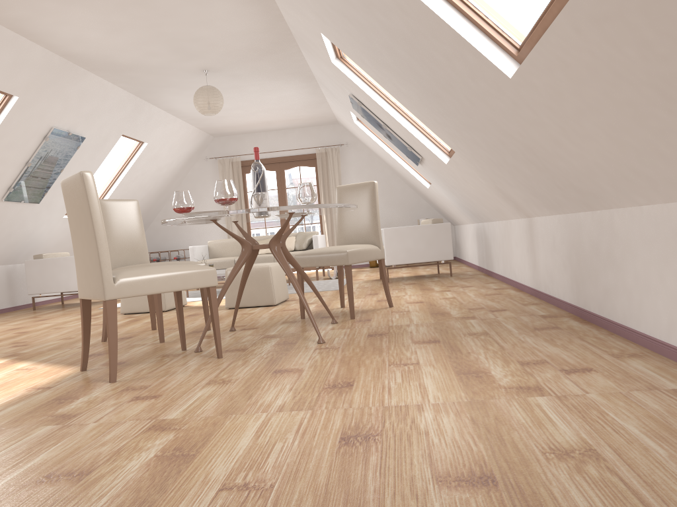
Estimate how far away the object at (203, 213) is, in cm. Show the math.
Edge pixels: (183, 214), (228, 212)
True span ~ 26.2 cm
Apparent span = sqrt((228 - 183)**2 + (214 - 212)**2) = 45 px
Focal length ~ 590 px
Distance from the camera = focal length * true span / apparent span = 590 * 26.2 / 45 = 343.5 cm
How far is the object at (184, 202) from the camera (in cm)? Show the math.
Edge pixels: (183, 190), (183, 214)
True span ~ 14.7 cm
Apparent span = 214 - 190 = 24 px
Distance from the camera = focal length * true span / apparent span = 590 * 14.7 / 24 = 361.4 cm
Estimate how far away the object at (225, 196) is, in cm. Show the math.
Edge pixels: (228, 179), (228, 209)
True span ~ 16.7 cm
Apparent span = 209 - 179 = 30 px
Distance from the camera = focal length * true span / apparent span = 590 * 16.7 / 30 = 328.4 cm
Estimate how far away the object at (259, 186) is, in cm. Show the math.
Edge pixels: (257, 159), (259, 207)
True span ~ 29.7 cm
Apparent span = sqrt((259 - 257)**2 + (207 - 159)**2) = 48 px
Distance from the camera = focal length * true span / apparent span = 590 * 29.7 / 48 = 365.1 cm
